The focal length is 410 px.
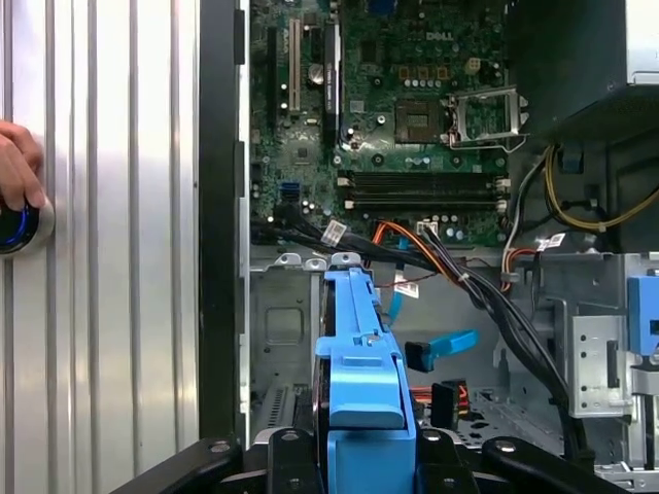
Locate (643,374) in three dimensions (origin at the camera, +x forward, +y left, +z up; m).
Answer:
(0.240, -0.188, -0.073)

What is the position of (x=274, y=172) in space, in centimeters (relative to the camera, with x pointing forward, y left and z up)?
(38.0, 4.9, 7.4)

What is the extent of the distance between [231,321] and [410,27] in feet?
1.080

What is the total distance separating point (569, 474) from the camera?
9.6 cm

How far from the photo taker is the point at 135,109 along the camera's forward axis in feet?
1.305

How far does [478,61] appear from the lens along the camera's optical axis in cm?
38.0

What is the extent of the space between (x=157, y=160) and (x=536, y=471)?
39.6cm

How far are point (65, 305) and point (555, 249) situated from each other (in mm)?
439

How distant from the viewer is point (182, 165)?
39.8 centimetres

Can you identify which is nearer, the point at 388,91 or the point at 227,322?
the point at 227,322

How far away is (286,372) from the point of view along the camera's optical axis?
0.391m

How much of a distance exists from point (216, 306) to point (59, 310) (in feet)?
0.857

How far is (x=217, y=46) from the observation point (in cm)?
22.5

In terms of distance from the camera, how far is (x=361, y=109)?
1.267 feet

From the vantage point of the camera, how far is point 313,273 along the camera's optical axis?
0.803 feet

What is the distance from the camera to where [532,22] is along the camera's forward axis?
0.357 m

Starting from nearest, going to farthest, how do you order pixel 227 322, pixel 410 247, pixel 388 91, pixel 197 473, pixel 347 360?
pixel 197 473 → pixel 347 360 → pixel 227 322 → pixel 410 247 → pixel 388 91

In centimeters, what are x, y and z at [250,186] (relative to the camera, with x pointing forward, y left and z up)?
(36.9, 6.9, 5.9)

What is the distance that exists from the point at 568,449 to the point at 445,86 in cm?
31.5

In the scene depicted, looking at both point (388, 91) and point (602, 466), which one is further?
point (388, 91)

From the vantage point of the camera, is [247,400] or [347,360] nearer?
[347,360]

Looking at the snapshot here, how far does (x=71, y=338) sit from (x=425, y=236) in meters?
0.347

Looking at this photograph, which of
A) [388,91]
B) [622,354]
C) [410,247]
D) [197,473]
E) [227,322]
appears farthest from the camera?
[388,91]
